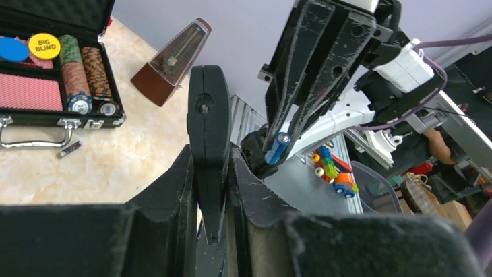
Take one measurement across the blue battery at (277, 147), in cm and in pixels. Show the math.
Physical span ~ 2.8 cm
Endpoints: (269, 164), (286, 133)
Apparent span = sqrt((286 - 269)**2 + (164 - 133)**2) = 35 px
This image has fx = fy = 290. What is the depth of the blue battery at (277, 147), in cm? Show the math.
Depth = focal length * physical span / apparent span = 290 * 2.8 / 35 = 23.2 cm
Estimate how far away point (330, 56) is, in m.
0.227
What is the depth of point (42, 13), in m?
0.542
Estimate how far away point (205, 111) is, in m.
0.099
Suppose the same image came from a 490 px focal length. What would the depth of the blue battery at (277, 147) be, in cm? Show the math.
Depth = focal length * physical span / apparent span = 490 * 2.8 / 35 = 39.2 cm
